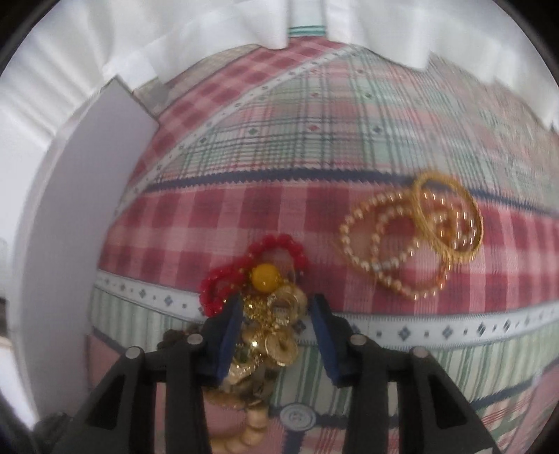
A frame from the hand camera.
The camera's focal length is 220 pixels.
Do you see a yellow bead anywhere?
Yes.
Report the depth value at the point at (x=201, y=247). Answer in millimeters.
153
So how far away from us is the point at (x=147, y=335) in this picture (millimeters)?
144
